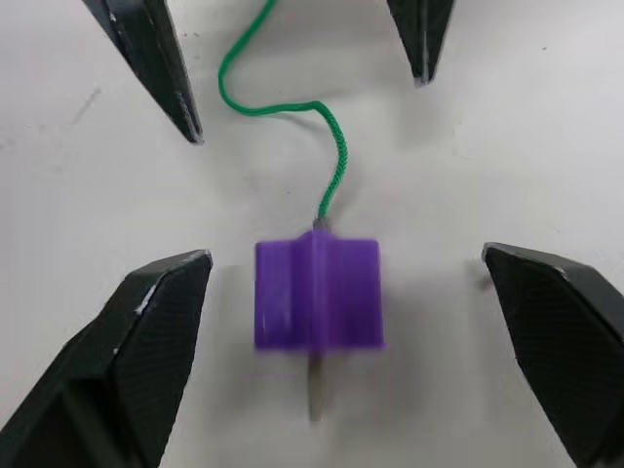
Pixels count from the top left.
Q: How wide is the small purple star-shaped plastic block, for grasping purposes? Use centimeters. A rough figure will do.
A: 3
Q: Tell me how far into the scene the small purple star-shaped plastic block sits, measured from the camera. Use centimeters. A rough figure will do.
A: 9
